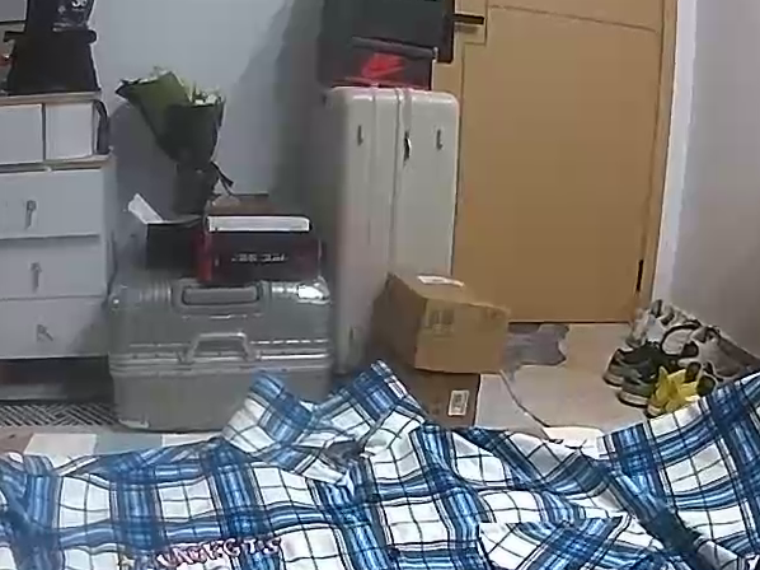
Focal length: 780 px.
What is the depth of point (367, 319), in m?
1.683
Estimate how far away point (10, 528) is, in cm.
43.6
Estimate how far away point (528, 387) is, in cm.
179.8
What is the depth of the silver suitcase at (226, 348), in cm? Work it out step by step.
Physical size ≈ 43.6 cm
Edges: (109, 348), (331, 348)
Apparent size = 331 - 109 = 222 px
Distance from the camera = focal length * physical size / apparent size = 780 * 43.6 / 222 = 153.2 cm
